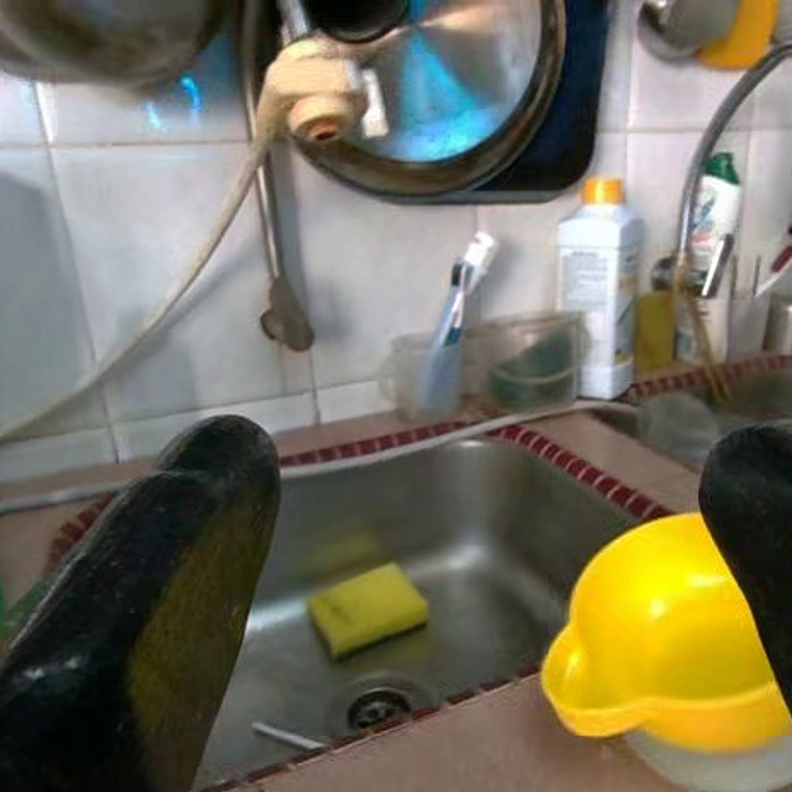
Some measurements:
How far does the yellow sponge located at (377, 605) lie from the point of view of this shot? Give it in centimetres. Round it. Reply in plain English. The camera sees the yellow sponge located at (377, 605) at a depth of 63 cm.
length the yellow sponge located at (377, 605) please
Give it in centimetres. Round it. Reply in plain English. The span of the yellow sponge located at (377, 605) along its longest direction is 9 cm.
